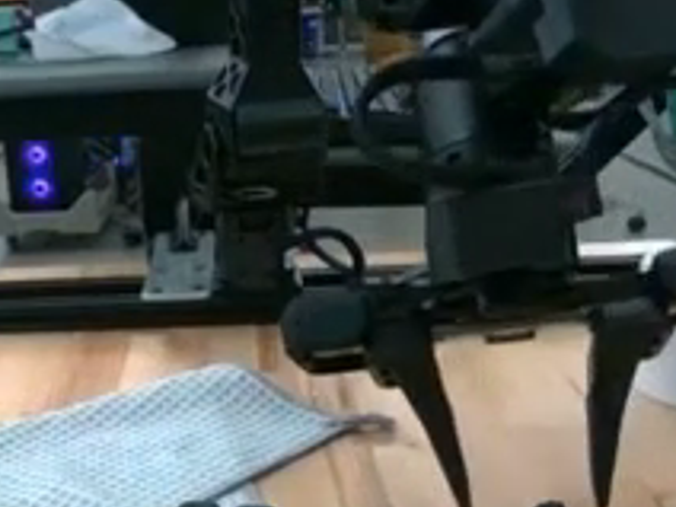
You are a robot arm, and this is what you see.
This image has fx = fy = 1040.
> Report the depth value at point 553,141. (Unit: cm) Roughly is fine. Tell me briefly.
45 centimetres or so.
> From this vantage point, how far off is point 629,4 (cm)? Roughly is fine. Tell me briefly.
About 41 centimetres.
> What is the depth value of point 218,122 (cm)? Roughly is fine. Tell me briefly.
It's 72 centimetres away.
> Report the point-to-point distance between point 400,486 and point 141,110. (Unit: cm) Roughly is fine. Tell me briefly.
About 67 centimetres, straight-line.
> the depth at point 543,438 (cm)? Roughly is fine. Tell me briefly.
Close to 59 centimetres.
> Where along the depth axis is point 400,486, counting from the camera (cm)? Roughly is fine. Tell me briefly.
Roughly 53 centimetres.
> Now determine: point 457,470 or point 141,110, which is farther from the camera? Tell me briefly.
Point 141,110, it's more distant.
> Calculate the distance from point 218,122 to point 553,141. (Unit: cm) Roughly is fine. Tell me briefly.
They're about 33 centimetres apart.
